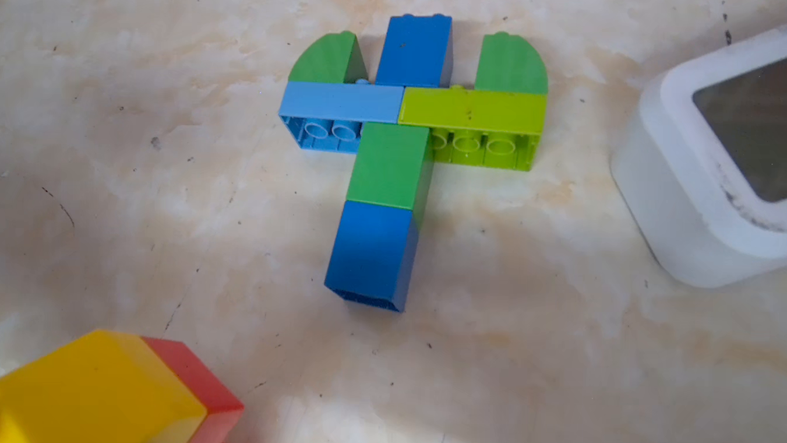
How much is the width of the blue brick at 415,64?
Just about 3.4 centimetres.
